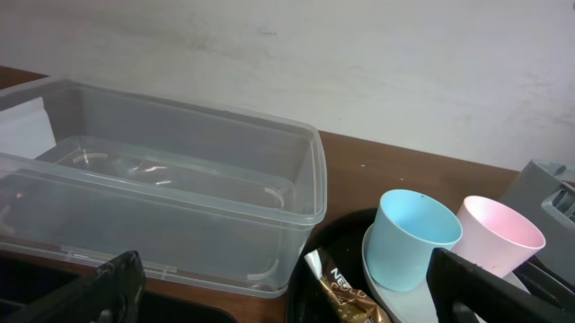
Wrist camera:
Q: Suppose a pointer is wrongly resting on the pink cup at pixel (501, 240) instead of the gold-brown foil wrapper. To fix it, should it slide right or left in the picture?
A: left
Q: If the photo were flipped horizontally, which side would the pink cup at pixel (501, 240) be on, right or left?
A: left
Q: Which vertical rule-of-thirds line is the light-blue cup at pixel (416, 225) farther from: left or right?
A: left
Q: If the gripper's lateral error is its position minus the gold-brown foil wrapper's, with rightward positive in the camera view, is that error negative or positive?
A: negative
